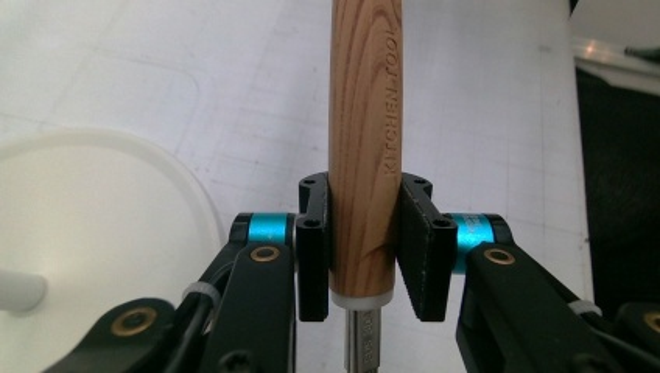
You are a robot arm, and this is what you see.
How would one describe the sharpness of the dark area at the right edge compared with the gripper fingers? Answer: Less sharp and lacking detail
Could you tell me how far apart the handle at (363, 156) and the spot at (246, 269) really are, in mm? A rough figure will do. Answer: 37 mm
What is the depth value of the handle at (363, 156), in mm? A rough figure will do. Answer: 79 mm
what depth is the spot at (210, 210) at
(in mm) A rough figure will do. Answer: 204 mm
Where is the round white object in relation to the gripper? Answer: To the left of the gripper
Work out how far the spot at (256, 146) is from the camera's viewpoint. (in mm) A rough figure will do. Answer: 235 mm
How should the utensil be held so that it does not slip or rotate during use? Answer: Grip the handle firmly on opposite sides and keep it steady while moving.
